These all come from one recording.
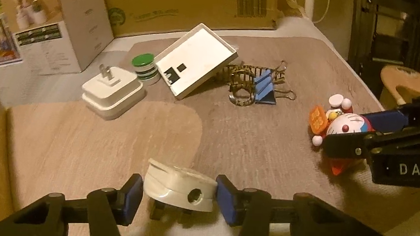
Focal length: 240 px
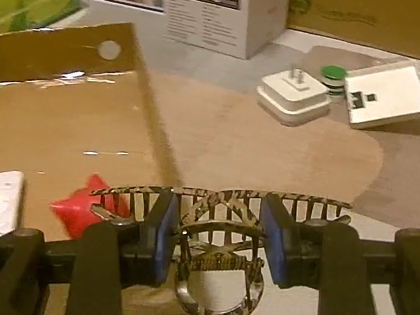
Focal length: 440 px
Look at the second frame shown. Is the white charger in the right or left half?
right
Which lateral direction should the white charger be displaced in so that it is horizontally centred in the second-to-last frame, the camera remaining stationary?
right
